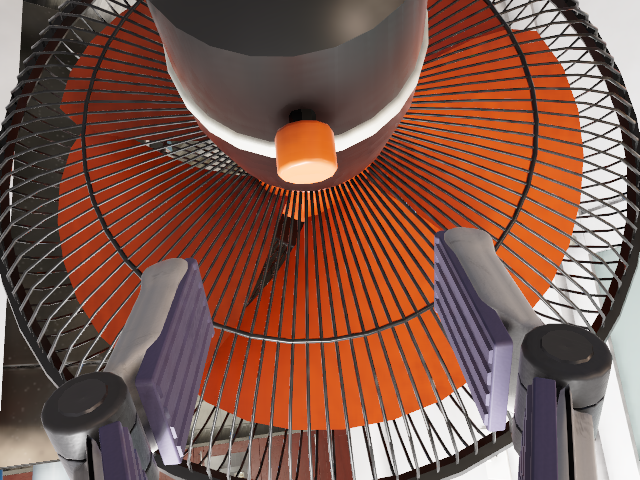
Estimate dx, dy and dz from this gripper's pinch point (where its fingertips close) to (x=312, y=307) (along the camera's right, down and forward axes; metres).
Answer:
(-0.005, 0.027, 0.219)

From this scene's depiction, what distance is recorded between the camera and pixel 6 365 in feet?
4.35

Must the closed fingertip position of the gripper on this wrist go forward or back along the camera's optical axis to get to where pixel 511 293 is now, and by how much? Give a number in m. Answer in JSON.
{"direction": "back", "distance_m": 0.022}

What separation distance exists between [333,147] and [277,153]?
0.80 inches

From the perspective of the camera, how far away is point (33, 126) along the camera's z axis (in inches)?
59.57

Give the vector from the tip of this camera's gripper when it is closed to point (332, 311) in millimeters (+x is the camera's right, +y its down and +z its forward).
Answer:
(6, 20, 149)

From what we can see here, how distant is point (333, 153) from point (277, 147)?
0.02 metres

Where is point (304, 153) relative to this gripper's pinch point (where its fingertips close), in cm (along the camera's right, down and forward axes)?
(-0.6, -4.7, 5.5)

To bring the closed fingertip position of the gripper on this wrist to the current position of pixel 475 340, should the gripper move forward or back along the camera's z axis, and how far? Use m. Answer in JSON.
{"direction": "back", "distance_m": 0.022}

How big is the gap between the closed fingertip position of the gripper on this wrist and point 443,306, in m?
0.03

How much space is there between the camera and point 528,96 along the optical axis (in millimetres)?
365

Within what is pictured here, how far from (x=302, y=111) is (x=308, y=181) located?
0.084ft

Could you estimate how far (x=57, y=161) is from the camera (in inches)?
59.95

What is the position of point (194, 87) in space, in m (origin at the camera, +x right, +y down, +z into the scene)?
(-0.049, -0.059, 0.214)

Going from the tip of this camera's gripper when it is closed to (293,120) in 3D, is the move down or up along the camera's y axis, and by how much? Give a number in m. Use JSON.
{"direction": "up", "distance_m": 0.061}

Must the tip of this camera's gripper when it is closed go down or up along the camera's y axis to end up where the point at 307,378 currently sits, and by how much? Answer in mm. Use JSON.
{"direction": "down", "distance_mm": 54}

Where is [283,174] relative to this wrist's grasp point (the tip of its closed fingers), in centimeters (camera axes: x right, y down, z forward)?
(-1.4, -4.0, 6.2)

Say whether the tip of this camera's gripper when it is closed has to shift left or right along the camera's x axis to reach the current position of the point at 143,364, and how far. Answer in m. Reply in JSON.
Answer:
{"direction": "left", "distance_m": 0.034}

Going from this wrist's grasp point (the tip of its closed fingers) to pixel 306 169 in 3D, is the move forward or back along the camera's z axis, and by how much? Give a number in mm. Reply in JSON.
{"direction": "forward", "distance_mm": 60}

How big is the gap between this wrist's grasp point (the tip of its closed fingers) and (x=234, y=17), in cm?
9.7
